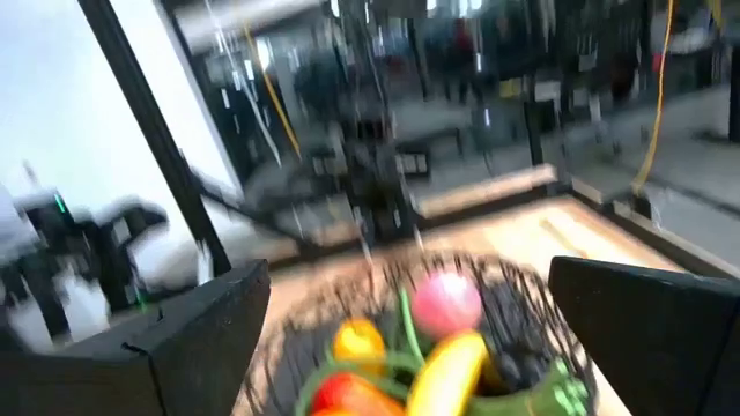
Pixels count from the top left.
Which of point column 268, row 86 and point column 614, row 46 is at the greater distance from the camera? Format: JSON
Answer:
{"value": "point column 268, row 86"}
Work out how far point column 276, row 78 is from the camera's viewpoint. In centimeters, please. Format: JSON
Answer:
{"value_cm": 360}
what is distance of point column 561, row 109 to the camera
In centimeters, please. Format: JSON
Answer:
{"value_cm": 347}
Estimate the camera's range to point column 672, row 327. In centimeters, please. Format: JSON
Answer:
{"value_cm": 7}
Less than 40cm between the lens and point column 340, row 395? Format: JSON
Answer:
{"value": true}
